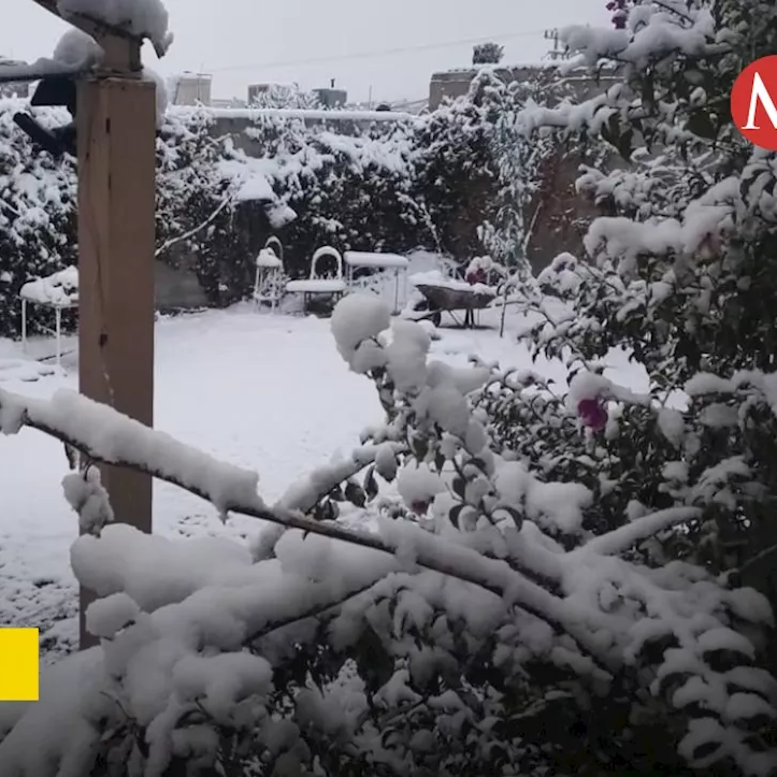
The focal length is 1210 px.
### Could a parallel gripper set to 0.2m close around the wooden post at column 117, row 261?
Yep.

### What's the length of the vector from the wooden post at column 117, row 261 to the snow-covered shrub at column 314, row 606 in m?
0.70m.

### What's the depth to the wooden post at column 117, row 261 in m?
2.11m.

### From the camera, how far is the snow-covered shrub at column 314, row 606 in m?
1.81m.

